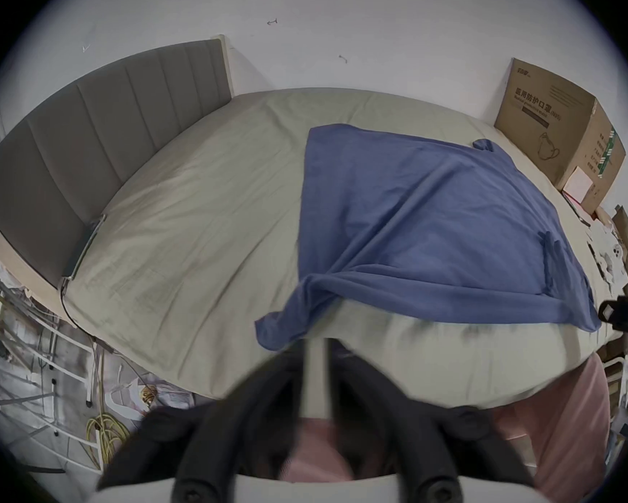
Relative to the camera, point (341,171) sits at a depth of 32 cm.
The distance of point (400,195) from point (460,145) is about 33 cm.
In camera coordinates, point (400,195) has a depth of 28 cm.
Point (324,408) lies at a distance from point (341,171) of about 32 cm.
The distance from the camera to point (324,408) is 14 cm.
